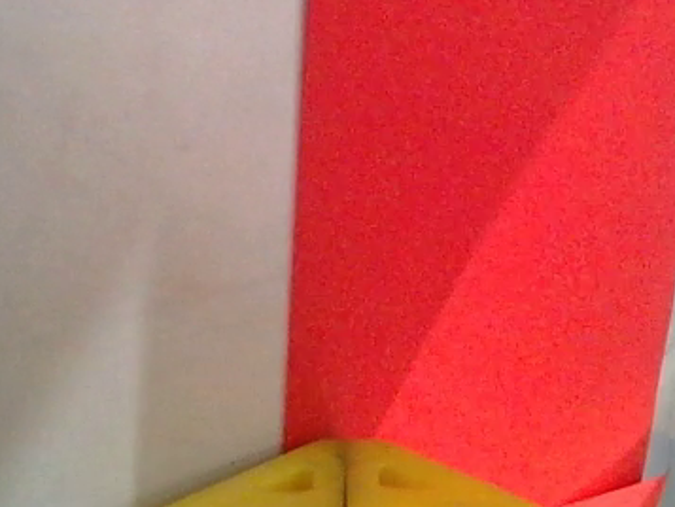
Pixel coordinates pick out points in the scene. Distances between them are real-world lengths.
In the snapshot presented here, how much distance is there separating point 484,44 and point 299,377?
0.05 m

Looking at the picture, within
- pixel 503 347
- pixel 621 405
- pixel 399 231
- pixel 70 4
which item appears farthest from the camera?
pixel 621 405

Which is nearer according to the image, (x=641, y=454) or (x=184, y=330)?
(x=184, y=330)

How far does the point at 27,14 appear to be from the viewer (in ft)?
0.20

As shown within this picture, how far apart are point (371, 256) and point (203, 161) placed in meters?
0.03

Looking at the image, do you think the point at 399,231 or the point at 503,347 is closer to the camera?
the point at 399,231

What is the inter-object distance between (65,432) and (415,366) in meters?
0.05

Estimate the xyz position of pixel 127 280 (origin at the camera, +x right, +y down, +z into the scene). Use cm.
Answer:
(-2.0, 0.3, 7.2)

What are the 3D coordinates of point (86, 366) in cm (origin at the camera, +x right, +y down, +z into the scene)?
(-2.4, 1.1, 7.1)

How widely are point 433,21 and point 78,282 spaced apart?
0.05 m

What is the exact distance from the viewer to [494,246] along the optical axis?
0.11 meters

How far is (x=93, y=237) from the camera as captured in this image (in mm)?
68

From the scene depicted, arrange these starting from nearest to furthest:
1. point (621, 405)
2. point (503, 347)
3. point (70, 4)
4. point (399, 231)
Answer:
point (70, 4)
point (399, 231)
point (503, 347)
point (621, 405)

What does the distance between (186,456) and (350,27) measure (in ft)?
0.17

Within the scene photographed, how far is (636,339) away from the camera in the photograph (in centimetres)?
15.4

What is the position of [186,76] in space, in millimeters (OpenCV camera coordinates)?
(-15, -17, 71)

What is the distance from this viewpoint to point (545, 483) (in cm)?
13.9

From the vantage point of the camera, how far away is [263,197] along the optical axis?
81mm

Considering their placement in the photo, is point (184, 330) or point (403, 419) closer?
point (184, 330)

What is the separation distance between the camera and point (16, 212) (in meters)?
0.06

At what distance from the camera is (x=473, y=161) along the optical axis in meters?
0.10

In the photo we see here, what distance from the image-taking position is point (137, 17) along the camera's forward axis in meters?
0.07

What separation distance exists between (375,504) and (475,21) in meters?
0.06
